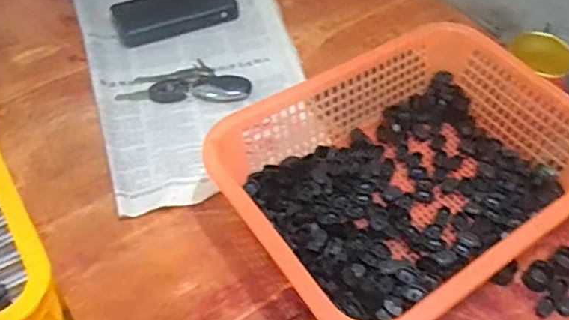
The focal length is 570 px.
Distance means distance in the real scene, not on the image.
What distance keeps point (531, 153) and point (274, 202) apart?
10.91 inches

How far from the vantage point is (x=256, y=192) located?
0.55m

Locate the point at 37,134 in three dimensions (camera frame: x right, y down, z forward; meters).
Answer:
(-0.274, -0.028, 0.643)

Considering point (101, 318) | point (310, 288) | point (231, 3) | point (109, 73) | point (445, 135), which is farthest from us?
point (231, 3)

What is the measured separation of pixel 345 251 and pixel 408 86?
223 mm

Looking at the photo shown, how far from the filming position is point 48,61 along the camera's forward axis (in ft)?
2.32

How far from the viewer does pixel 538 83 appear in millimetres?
567

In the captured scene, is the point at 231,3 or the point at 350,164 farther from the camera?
the point at 231,3

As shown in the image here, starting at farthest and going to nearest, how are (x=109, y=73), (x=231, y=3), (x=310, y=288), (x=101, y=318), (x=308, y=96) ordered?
1. (x=231, y=3)
2. (x=109, y=73)
3. (x=308, y=96)
4. (x=101, y=318)
5. (x=310, y=288)

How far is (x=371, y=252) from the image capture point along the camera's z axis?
519 millimetres

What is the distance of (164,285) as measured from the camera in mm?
519

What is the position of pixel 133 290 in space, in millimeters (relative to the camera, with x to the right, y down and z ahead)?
(-135, 117, 516)

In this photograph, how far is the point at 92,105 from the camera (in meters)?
0.66

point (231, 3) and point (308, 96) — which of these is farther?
point (231, 3)

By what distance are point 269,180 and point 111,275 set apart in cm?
17.1

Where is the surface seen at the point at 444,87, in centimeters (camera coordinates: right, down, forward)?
(18.3, -8.3, 63.7)

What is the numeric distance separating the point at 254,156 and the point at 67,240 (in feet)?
0.64

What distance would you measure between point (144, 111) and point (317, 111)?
209mm

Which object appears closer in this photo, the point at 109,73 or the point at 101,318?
the point at 101,318

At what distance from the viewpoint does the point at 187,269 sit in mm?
527

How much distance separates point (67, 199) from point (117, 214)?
6.0 centimetres

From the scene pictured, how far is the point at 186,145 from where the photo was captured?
0.61m

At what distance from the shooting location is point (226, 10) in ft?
2.49
